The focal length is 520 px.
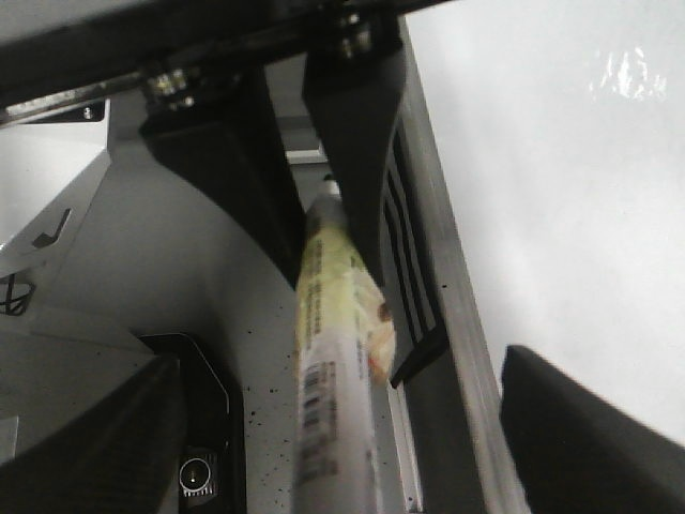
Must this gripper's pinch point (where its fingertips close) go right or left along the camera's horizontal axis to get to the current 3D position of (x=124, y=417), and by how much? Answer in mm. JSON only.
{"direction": "left", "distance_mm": 36}

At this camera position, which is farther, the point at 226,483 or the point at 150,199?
the point at 150,199

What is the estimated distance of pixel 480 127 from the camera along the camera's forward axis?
0.313 meters

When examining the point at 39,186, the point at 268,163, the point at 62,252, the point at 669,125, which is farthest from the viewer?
the point at 62,252

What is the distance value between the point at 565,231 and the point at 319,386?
0.656ft

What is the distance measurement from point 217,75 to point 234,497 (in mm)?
930

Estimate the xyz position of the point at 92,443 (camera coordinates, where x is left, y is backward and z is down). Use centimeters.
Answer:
(3.7, -7.7, 2.9)

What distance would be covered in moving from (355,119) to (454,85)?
9.51 inches

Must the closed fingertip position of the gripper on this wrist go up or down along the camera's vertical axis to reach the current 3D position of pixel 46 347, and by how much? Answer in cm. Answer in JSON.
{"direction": "down", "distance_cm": 8.4}

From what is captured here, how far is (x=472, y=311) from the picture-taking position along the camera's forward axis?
0.953 feet

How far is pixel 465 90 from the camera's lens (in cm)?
32.8

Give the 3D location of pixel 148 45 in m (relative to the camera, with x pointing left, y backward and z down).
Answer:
(0.041, -0.110, -0.042)

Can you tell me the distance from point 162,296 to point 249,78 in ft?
3.567

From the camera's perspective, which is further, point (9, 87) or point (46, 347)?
point (46, 347)

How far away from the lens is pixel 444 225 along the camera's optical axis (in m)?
0.314

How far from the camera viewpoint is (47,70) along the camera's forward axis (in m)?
0.113

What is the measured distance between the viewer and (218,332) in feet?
3.641

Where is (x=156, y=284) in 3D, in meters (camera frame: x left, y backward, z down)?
(0.417, -1.154, 0.084)

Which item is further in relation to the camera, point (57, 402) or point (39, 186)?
point (57, 402)

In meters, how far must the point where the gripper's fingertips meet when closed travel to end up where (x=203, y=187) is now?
0.058

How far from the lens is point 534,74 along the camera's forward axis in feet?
0.967

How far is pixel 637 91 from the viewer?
25.3 cm

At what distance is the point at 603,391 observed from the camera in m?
0.236

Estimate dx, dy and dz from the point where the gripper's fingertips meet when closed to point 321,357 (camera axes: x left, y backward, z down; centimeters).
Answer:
(0.6, 0.8, -0.9)

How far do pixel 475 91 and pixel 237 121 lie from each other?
0.793 ft

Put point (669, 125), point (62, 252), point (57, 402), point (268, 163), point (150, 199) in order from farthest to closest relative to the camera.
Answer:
point (150, 199) > point (57, 402) > point (62, 252) > point (669, 125) > point (268, 163)

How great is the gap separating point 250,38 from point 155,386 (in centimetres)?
7.2
